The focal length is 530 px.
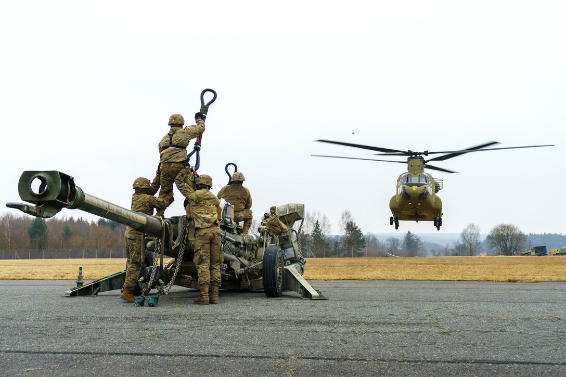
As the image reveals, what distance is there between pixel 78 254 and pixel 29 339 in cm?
7431

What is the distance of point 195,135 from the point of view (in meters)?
9.79

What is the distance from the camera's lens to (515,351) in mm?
4609

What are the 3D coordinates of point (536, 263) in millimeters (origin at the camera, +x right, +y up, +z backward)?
(17807, -5297, -37312)

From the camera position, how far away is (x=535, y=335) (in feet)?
17.7

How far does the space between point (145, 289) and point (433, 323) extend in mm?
4784

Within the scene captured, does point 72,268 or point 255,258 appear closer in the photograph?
point 255,258

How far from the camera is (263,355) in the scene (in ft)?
14.8

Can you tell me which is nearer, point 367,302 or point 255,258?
point 367,302

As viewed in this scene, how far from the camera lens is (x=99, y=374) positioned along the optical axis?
391 centimetres

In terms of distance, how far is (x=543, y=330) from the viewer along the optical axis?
5.71 m

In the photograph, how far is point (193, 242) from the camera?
9406 millimetres

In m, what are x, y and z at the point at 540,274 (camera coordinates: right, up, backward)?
(10.51, -3.53, -21.70)

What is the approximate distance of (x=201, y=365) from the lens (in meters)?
4.19

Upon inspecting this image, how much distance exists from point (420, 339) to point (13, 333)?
13.7 feet

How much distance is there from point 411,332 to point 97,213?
4043 millimetres

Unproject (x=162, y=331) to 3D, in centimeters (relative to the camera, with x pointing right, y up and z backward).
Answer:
(-130, -154, -573)

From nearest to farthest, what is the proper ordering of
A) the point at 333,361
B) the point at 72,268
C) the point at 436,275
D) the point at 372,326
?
the point at 333,361 < the point at 372,326 < the point at 436,275 < the point at 72,268

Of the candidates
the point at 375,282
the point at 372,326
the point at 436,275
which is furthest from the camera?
the point at 436,275

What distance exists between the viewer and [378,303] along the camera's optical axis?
8609 millimetres

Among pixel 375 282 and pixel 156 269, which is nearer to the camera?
pixel 156 269

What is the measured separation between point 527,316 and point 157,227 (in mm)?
5630

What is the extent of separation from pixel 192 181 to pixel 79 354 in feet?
17.4
